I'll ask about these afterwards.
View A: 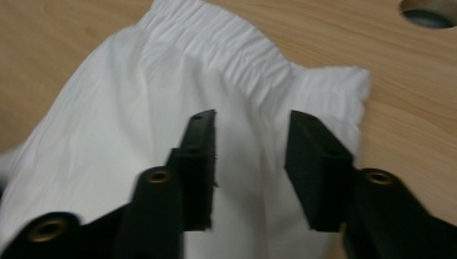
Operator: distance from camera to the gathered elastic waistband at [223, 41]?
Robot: 8.8 in.
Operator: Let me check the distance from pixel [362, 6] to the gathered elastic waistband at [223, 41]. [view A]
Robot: 5.1 in.
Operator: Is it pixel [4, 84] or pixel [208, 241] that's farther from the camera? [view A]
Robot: Pixel [4, 84].
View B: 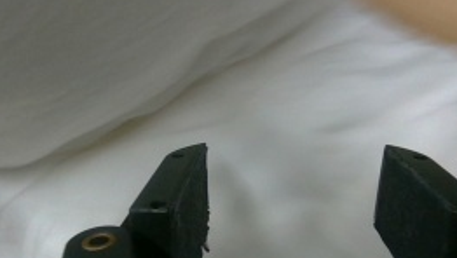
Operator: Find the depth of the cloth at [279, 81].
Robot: 8.6 in.
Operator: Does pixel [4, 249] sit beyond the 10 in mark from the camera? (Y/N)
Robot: N.
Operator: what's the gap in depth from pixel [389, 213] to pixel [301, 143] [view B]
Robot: 3.5 in.
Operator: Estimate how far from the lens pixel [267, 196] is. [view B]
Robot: 6.7 in.
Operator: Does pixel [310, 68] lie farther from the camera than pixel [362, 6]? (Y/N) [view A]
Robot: N.
